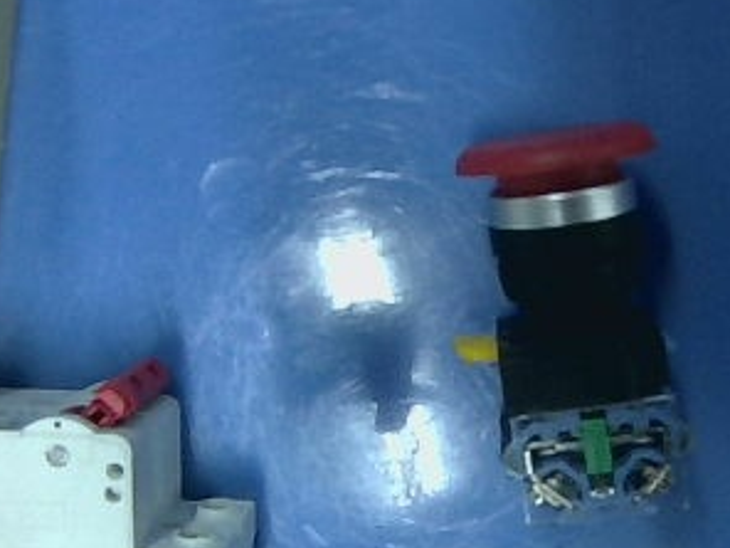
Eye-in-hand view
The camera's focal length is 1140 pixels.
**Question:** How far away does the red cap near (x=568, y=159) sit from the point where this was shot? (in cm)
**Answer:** around 20.8 centimeters

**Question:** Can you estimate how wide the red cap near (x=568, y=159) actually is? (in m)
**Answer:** around 0.011 meters

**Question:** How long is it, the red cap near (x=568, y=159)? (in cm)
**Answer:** around 3.6 centimeters

